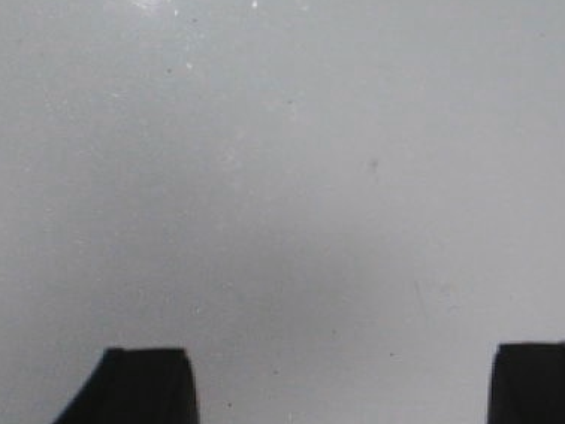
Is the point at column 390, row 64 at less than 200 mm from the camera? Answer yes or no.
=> No.
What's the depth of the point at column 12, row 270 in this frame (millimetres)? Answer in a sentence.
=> It's roughly 303 mm from the lens.
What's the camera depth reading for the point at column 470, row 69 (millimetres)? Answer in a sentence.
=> I'd estimate 336 mm.
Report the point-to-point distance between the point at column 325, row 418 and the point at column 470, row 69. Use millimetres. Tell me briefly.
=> Straight line: 169 mm.
